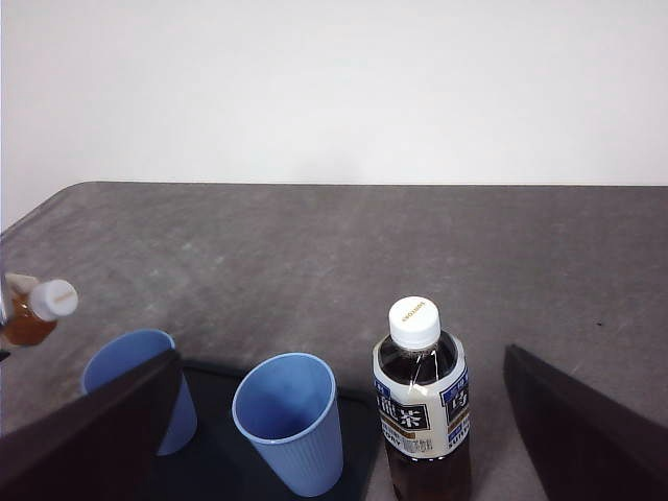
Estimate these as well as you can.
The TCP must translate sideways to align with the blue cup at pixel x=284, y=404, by 5.2 cm to the left.
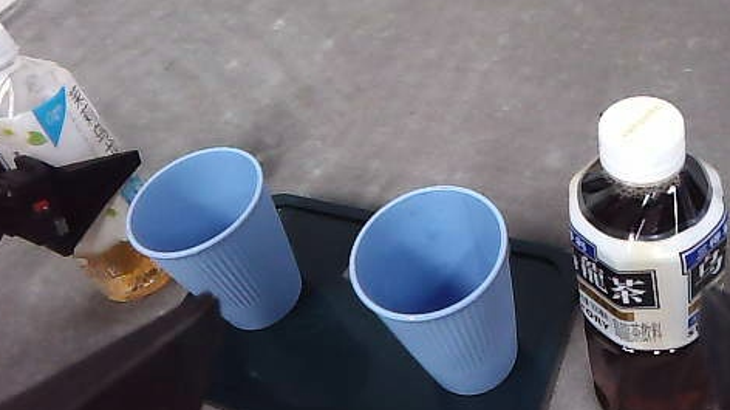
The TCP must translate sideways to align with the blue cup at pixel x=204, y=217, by 16.6 cm to the left.
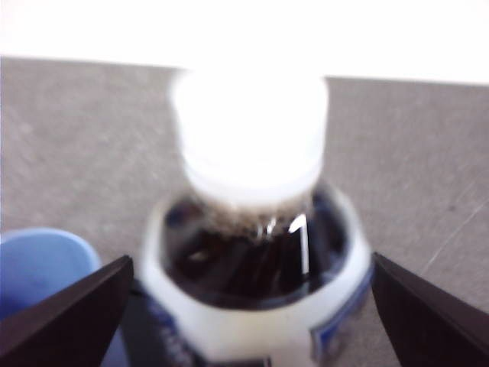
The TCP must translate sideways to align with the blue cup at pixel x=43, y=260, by 10.9 cm to the left.
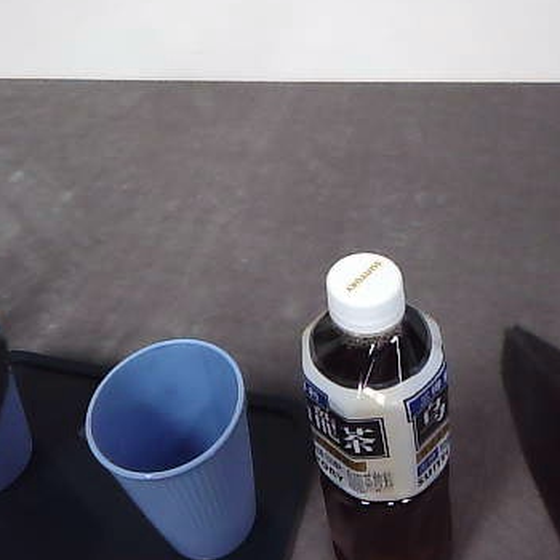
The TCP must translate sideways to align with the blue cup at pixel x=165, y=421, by 5.2 cm to the left.
